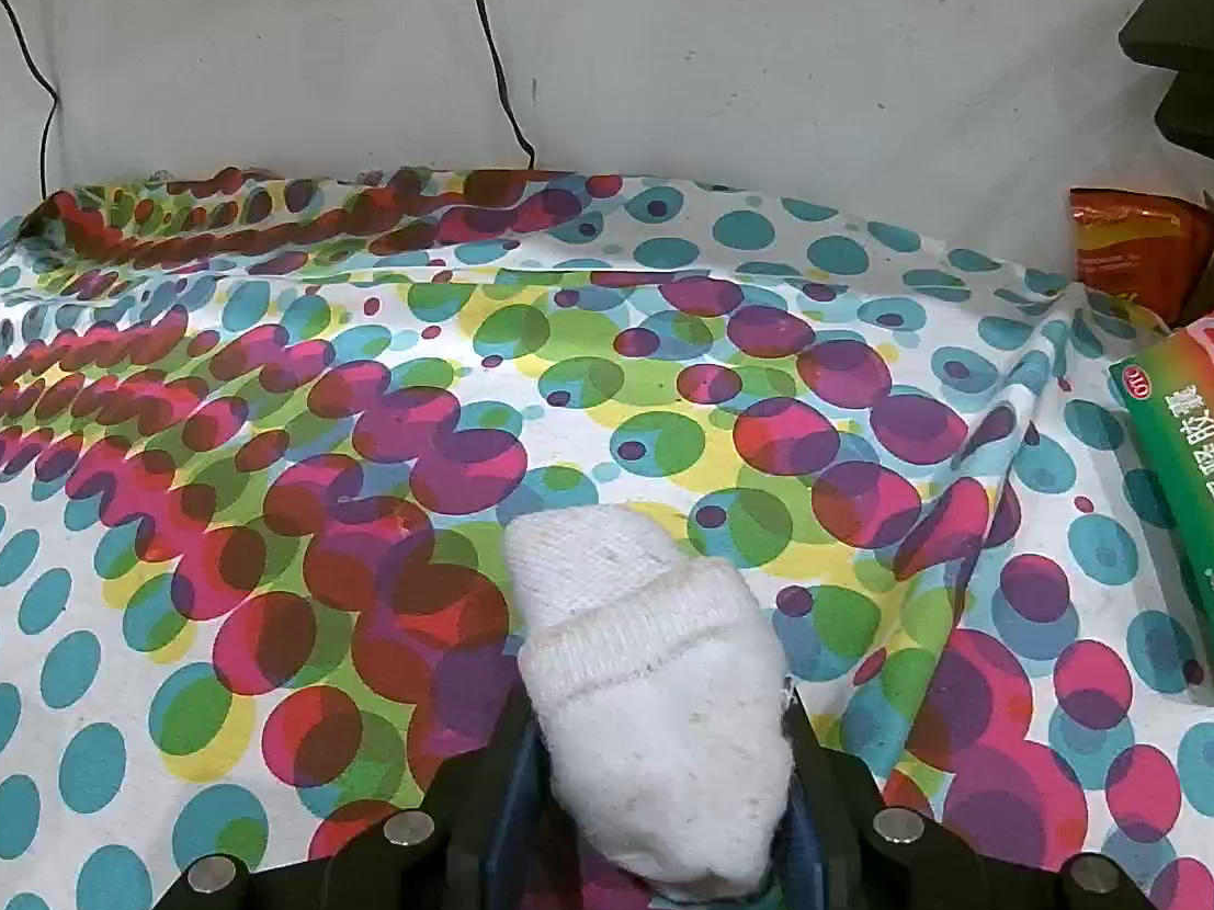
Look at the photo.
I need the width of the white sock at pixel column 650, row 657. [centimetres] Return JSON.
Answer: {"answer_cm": 3.6}
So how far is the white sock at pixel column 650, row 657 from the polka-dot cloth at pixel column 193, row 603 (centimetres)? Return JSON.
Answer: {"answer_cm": 12.8}
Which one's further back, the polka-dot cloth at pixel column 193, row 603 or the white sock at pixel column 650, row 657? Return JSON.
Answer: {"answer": "polka-dot cloth"}
